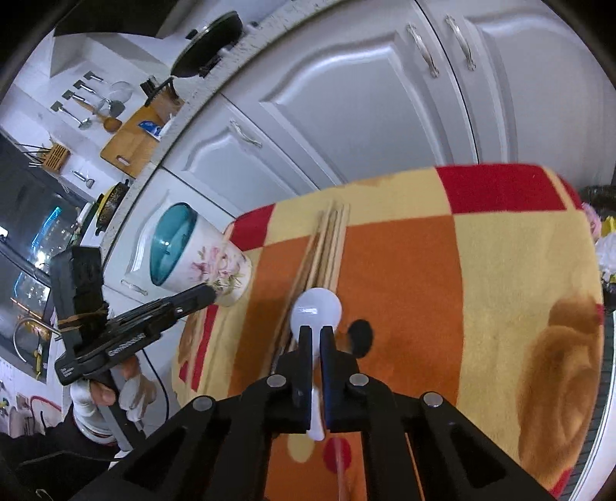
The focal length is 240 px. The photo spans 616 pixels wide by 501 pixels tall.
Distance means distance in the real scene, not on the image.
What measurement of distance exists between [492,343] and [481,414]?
51 millimetres

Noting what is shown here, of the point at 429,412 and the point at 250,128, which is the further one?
the point at 250,128

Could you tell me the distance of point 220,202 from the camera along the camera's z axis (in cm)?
86.7

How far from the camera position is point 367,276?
0.728 ft

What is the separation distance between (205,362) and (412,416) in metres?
0.340

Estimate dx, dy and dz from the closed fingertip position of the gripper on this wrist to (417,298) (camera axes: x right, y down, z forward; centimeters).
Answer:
(8.7, -1.6, 5.2)

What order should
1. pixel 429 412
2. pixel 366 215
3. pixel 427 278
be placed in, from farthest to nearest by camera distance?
pixel 366 215 → pixel 427 278 → pixel 429 412

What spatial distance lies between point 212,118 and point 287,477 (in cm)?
69.6

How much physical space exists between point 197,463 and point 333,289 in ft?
0.665

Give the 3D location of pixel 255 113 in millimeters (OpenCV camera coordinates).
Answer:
(-127, -367, 446)

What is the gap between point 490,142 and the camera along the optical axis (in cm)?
32.7

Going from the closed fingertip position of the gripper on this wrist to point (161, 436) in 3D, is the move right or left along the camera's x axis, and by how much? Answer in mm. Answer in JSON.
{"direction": "left", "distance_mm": 46}

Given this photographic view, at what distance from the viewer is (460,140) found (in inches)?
14.29

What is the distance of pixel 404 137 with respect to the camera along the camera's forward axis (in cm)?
41.5

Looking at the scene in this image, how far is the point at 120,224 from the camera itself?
1.879ft

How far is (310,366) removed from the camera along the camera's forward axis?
0.092m

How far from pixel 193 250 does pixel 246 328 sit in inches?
4.75

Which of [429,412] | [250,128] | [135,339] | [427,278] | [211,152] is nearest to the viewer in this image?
[429,412]

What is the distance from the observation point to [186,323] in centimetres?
41.9

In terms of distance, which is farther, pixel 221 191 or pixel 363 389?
pixel 221 191

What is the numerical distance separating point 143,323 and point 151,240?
693mm

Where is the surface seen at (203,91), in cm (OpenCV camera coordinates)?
(-23.5, -39.7, 36.6)

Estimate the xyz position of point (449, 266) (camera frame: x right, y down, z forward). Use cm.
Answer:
(11.6, -0.6, 17.4)

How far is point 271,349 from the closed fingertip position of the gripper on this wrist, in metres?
0.142

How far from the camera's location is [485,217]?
0.165 m

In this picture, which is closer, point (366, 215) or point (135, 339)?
point (135, 339)

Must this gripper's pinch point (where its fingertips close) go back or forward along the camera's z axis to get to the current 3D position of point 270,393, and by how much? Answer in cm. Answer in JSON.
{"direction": "back", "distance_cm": 5.6}
